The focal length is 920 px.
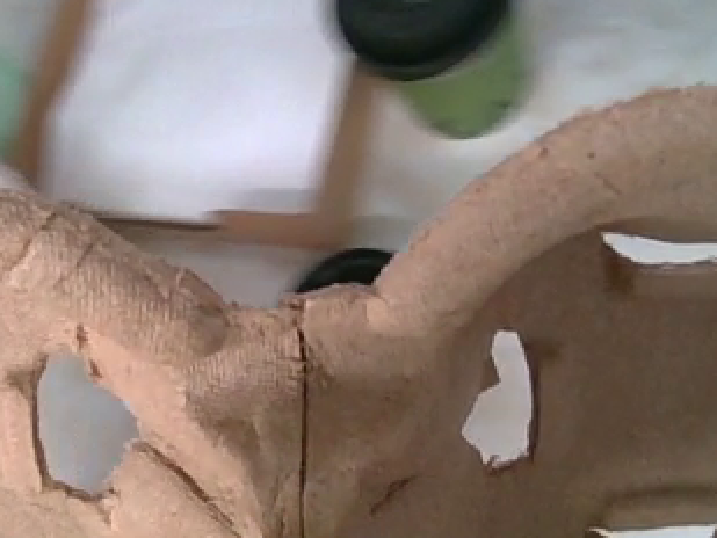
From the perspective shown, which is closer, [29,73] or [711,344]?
[711,344]

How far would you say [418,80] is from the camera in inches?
15.82

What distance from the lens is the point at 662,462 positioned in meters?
0.13

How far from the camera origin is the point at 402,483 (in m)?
0.10

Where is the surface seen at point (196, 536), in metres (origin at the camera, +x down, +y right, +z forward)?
(0.030, -0.019, 0.103)

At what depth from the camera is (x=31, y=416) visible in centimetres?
11.2

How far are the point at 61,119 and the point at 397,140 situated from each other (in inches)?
8.46

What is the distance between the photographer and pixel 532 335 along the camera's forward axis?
0.11 metres

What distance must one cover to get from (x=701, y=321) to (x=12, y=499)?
91 mm

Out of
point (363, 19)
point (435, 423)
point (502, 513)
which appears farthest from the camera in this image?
point (363, 19)

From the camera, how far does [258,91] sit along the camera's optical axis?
520 mm

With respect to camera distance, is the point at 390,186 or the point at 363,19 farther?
the point at 390,186

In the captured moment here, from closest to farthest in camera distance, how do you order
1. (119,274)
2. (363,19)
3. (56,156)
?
1. (119,274)
2. (363,19)
3. (56,156)

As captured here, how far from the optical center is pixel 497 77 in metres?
0.43

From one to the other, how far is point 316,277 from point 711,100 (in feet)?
1.27

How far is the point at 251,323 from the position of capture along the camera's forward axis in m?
0.08

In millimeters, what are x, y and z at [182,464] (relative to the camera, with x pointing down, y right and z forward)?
(21, -19, 98)

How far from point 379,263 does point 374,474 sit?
0.36m

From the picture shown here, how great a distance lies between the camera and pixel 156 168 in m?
0.53

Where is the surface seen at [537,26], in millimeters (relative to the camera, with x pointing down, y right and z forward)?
(-134, 98, 509)

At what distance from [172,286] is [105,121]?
0.50 metres

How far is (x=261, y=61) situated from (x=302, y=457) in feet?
1.52
